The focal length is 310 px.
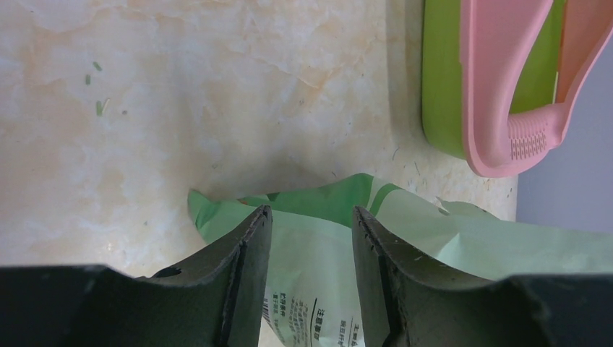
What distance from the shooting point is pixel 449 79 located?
35.5 cm

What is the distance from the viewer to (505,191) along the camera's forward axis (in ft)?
2.076

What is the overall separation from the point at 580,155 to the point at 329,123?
62.7 centimetres

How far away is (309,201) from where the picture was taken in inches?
9.58

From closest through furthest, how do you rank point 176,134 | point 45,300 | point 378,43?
point 45,300, point 176,134, point 378,43

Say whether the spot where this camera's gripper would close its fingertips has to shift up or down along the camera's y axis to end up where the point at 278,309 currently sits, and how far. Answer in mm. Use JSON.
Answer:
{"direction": "down", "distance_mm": 71}

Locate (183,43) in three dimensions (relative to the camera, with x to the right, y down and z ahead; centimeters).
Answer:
(-9.1, -9.3, 22.1)

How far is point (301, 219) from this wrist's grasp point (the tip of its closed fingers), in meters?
0.066

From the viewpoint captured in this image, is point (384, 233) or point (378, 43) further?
point (378, 43)

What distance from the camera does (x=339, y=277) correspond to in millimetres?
194

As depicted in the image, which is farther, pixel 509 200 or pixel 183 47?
pixel 509 200

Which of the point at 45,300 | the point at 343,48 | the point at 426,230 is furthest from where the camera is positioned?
the point at 343,48

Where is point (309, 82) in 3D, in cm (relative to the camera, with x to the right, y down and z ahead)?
(-0.2, -8.5, 29.3)

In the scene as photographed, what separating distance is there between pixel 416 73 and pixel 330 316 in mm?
319

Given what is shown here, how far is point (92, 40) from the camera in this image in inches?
7.44

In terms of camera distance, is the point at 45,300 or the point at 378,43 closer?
the point at 45,300

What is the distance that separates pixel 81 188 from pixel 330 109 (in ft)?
0.708

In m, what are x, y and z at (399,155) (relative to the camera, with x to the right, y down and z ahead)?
(0.111, -0.022, 0.395)

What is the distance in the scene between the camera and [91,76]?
19.1 cm

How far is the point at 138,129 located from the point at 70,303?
0.678 feet

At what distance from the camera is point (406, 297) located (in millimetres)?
63

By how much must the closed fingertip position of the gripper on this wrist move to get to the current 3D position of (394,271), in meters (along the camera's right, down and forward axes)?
(0.020, 0.005, -0.073)

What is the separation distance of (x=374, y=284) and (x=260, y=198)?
16.9 centimetres

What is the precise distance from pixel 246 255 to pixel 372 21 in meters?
0.318

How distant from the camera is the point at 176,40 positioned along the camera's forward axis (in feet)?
0.715

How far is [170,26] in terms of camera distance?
0.704 ft

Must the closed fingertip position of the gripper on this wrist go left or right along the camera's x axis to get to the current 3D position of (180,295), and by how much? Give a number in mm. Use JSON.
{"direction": "left", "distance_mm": 19}
